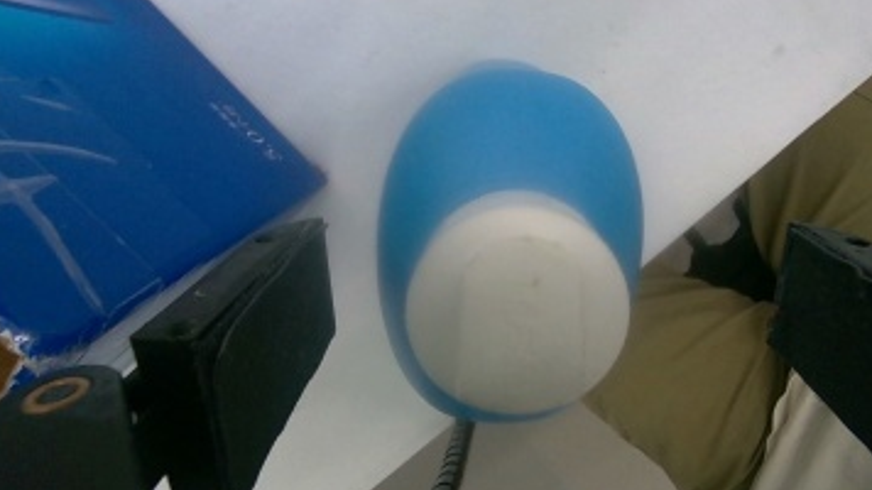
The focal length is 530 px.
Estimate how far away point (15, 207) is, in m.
0.11
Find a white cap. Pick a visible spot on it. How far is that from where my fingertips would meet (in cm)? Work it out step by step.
Where the fingertips would meet: pixel (543, 244), depth ≈ 11.4 cm
White cap: pixel (518, 295), depth ≈ 6.7 cm
Forward = object depth − fingertip depth = 6.7 − 11.4 = -4.7 cm
Right of the fingertips ≈ -0.7 cm
Down from the fingertips ≈ 0.3 cm
Straight-line distance = √(forward² + right² + down²) = √((-4.7)² + (-0.7)² + 0.3²) = 4.8 cm
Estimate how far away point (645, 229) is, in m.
0.27
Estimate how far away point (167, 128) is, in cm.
17.7
